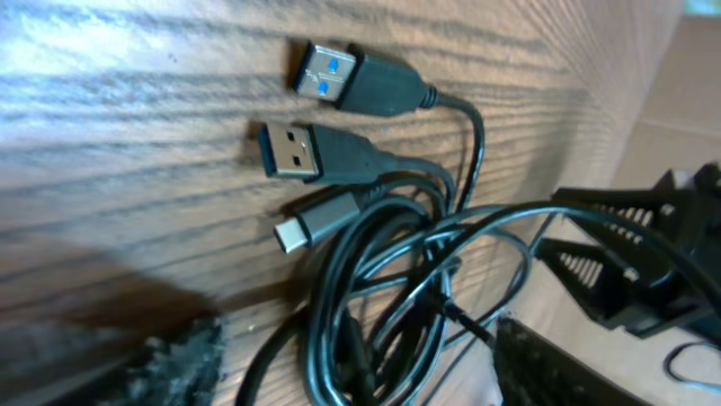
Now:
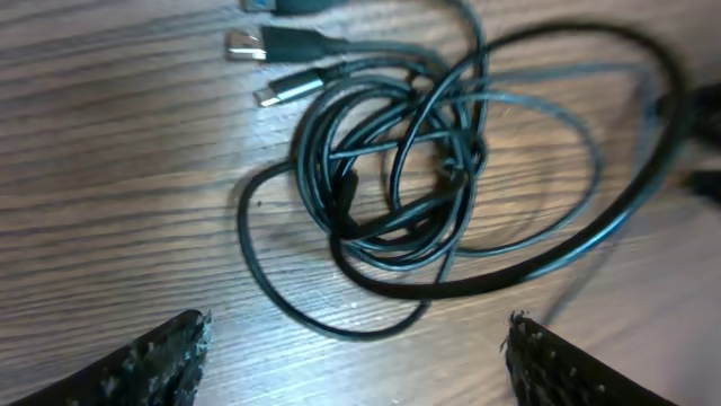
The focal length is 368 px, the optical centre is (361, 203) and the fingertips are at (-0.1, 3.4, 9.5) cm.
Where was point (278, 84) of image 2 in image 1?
[307, 210]
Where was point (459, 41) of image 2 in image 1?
[460, 156]
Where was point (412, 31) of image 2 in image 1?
[432, 142]
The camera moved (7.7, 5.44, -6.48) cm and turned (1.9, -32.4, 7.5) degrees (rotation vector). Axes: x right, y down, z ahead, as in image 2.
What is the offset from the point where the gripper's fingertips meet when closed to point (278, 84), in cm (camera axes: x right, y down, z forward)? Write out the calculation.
In image 1: (307, 210)
Lens distortion: small
Without the rotation = (307, 210) rotated by (-1.9, 32.4, -7.5) degrees = (527, 216)
Parallax in x = 527 − 278 = 249 px
Pixels from centre = 527 − 361 = 166 px
Depth = (focal length × move right − pixels from centre × move ahead) / parallax = (368 × 7.7 − 166 × (-6.48)) / 249 = (2833.6 − (-1075.68)) / 249 = 3909.28 / 249 = 15.7 cm
Right of the camera = (x − centre x) × depth / focal length = (278 − 361) × 15.7 / 368 = -3.5 cm
Down from the camera = (y − centre y) × depth / focal length = (84 − 203) × 15.7 / 368 = -5.1 cm
Offset = (right, down, depth) − fingertips = (-3.5, -5.1, 15.7) − (-0.1, 3.4, 9.5) = (-3.4, -8.5, 6.2) cm
Between the fingers? no
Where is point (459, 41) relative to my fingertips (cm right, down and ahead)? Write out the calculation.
In image 1: (460, 156)
Lens distortion: small
Without the rotation = (460, 156) rotated by (-1.9, 32.4, -7.5) degrees = (748, 116)
Parallax in x = 748 − 459 = 289 px
Pixels from centre = 748 − 361 = 387 px
Depth = (focal length × move right − pixels from centre × move ahead) / parallax = (368 × 7.7 − 387 × (-6.48)) / 289 = (2833.6 − (-2507.76)) / 289 = 5341.36 / 289 = 18.5 cm
Right of the camera = (x − centre x) × depth / focal length = (459 − 361) × 18.5 / 368 = 4.9 cm
Down from the camera = (y − centre y) × depth / focal length = (41 − 203) × 18.5 / 368 = -8.1 cm
Offset = (right, down, depth) − fingertips = (4.9, -8.1, 18.5) − (-0.1, 3.4, 9.5) = (5.0, -11.5, 9.0) cm
Between the fingers? no
